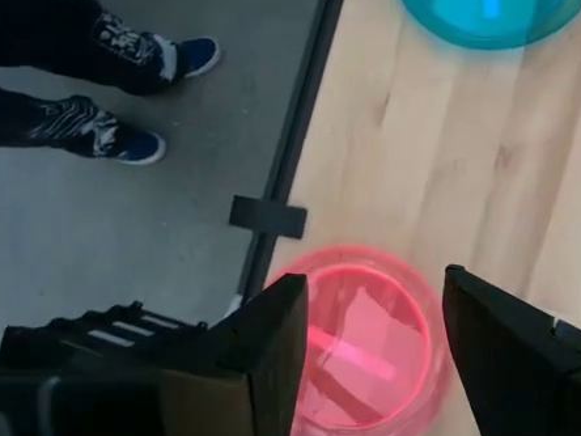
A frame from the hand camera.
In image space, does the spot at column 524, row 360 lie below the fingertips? Yes.
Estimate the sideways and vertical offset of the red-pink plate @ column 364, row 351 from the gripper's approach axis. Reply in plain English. The gripper should go 0.3 inches right and 6.3 inches down.
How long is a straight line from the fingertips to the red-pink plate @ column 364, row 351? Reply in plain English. The red-pink plate @ column 364, row 351 is 9.2 inches away.
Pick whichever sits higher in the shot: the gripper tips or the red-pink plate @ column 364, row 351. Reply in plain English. The gripper tips are higher in the shot.
